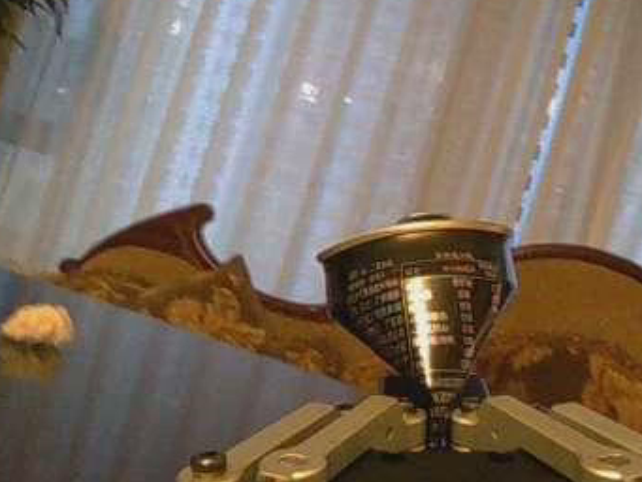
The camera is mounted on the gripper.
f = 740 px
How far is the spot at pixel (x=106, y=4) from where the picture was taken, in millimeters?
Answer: 2859 mm.
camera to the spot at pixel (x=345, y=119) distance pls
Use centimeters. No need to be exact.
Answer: 263 cm.
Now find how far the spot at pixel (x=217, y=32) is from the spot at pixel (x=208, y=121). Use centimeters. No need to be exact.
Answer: 33 cm.
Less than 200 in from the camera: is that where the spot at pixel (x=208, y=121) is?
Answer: Yep.
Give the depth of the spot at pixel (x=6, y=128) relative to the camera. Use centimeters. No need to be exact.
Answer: 293 cm.
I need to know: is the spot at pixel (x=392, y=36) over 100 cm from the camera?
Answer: Yep.
